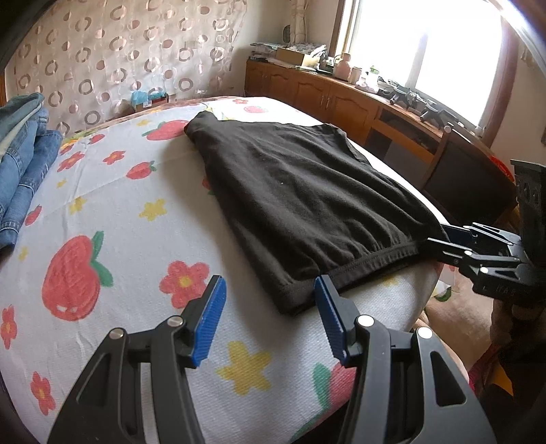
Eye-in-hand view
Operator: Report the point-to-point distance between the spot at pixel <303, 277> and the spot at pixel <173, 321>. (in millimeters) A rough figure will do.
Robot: 82
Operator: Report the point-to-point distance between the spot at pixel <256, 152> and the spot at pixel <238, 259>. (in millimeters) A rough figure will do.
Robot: 116
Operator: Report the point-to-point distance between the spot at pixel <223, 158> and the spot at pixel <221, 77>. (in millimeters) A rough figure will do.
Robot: 2056
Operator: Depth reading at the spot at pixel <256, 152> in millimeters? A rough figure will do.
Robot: 203
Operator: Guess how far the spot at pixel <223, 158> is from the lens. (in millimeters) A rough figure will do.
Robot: 182
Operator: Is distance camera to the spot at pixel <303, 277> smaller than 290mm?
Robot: yes
